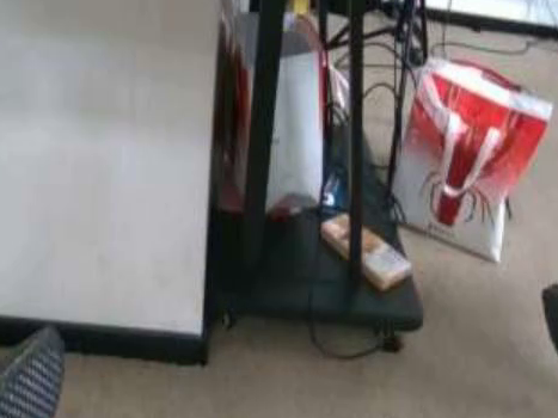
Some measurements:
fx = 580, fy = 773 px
the surface at <452, 149> camera depth (centimeters) = 133
the surface at <182, 22> camera depth (centimeters) = 79
the surface at <343, 196> camera depth (centimeters) = 132
the surface at <337, 351> camera depth (centimeters) = 108
the surface at <337, 416> camera depth (centimeters) = 97
